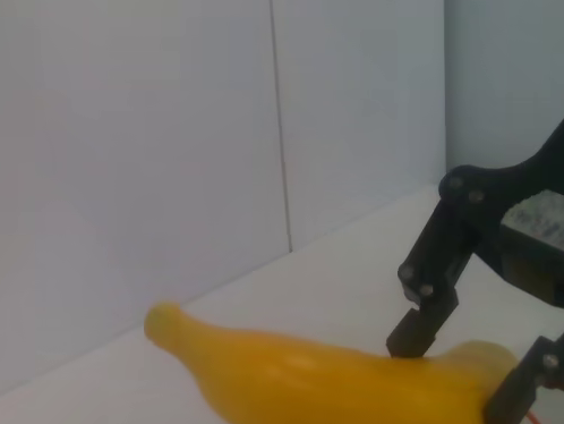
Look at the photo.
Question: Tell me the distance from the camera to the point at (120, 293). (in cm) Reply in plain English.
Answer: Along the camera's viewing axis, the point at (120, 293) is 53.8 centimeters out.

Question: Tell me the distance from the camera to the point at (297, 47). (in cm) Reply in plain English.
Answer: Along the camera's viewing axis, the point at (297, 47) is 66.7 centimeters out.

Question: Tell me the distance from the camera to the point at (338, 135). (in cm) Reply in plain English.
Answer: Along the camera's viewing axis, the point at (338, 135) is 74.6 centimeters out.

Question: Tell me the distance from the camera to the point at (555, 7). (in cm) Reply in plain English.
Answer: Along the camera's viewing axis, the point at (555, 7) is 82.8 centimeters out.

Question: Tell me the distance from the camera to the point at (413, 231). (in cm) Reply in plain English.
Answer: Along the camera's viewing axis, the point at (413, 231) is 76.0 centimeters out.

